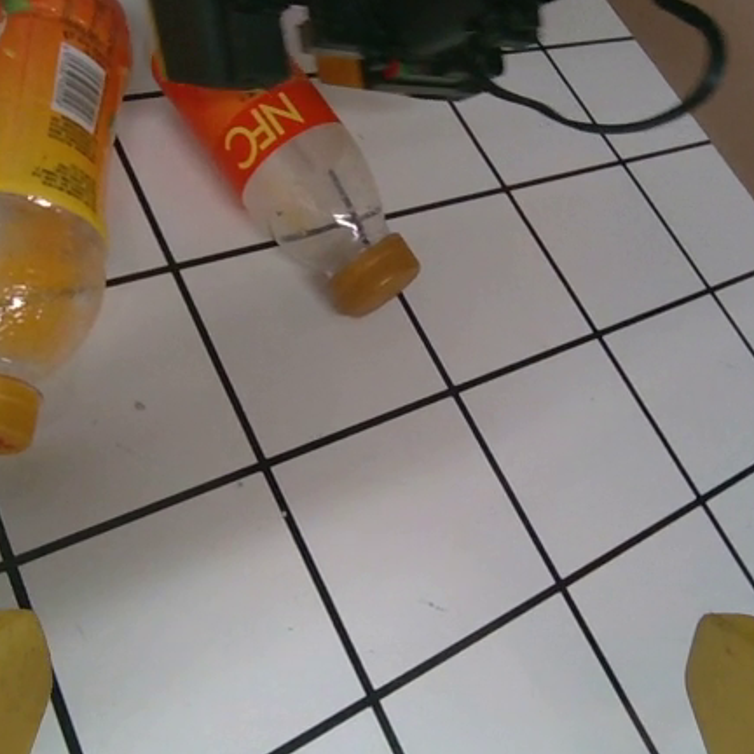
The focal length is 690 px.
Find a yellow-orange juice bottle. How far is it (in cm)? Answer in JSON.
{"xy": [9, 243], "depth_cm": 23.7}
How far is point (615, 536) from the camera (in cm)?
32.4
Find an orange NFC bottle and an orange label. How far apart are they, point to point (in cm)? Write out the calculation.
Orange NFC bottle: at (297, 171), depth: about 29.8 cm
Orange label: at (49, 49), depth: about 26.3 cm
Difference in the image plane: about 10.0 cm
Depth difference = 29.8 - 26.3 = 3.5 cm
Total distance = sqrt(difference in the image plane^2 + depth difference^2) = sqrt(10.0^2 + 3.5^2) = 10.6 cm
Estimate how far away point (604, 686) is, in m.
0.29
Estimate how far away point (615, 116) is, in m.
0.46
